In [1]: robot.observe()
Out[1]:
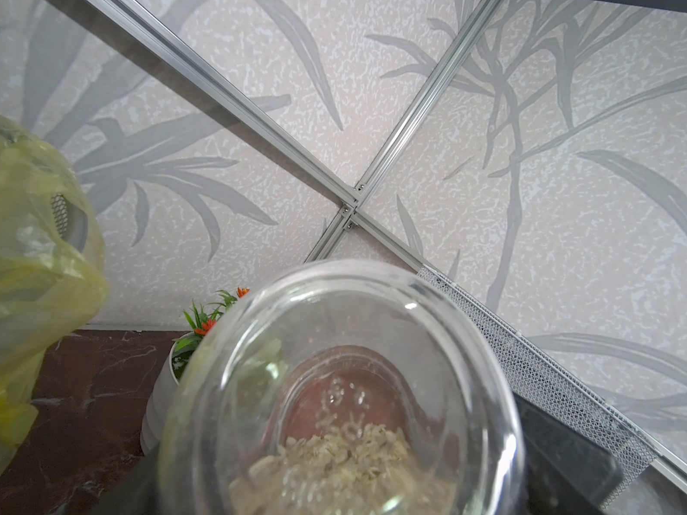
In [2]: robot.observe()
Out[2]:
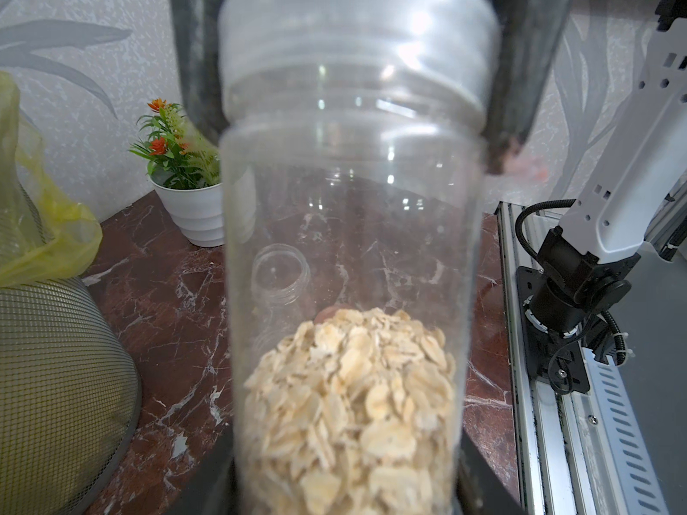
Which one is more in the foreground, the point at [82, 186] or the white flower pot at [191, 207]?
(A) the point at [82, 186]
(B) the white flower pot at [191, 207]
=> (B)
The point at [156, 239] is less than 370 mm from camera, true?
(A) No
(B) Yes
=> (A)
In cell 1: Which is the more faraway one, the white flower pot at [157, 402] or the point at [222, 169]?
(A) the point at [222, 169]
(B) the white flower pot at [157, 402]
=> (A)
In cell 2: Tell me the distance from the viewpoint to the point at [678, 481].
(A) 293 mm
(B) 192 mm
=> (A)
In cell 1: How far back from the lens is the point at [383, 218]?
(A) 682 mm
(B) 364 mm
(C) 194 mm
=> (A)
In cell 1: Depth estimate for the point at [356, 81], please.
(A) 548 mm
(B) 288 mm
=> (A)
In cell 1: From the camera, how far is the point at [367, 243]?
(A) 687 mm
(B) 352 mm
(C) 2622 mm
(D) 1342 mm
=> (A)
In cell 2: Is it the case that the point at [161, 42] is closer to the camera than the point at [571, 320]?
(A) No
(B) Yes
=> (A)
